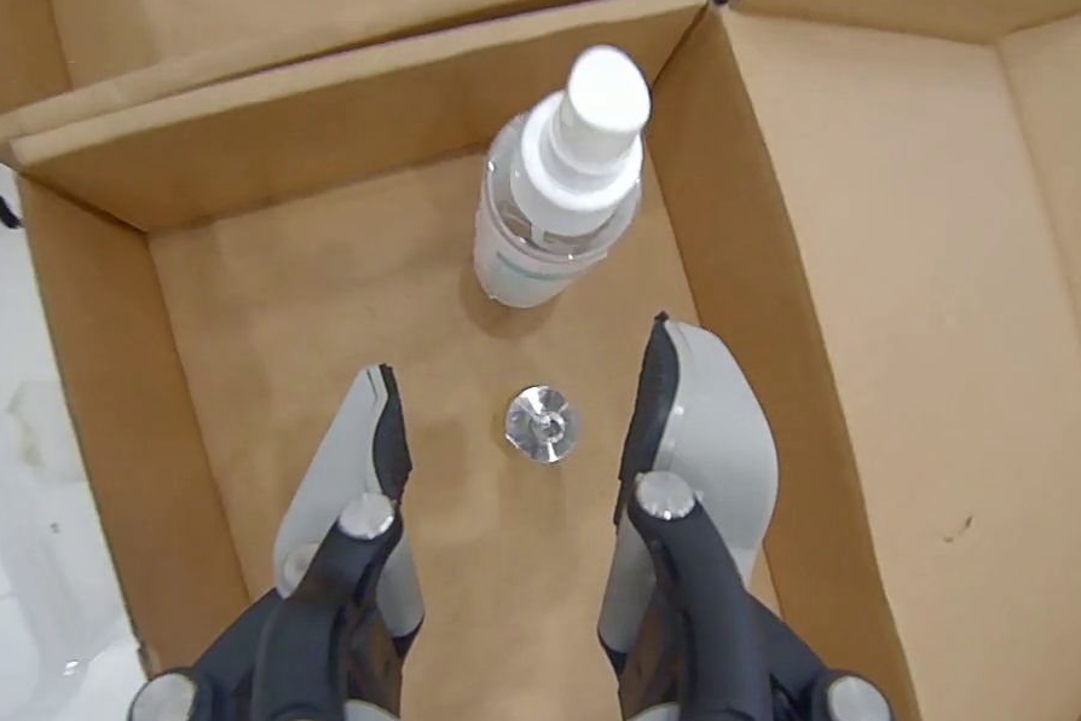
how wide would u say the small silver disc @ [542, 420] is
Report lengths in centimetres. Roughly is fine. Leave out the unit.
3
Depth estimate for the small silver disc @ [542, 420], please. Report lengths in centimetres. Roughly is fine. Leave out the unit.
23
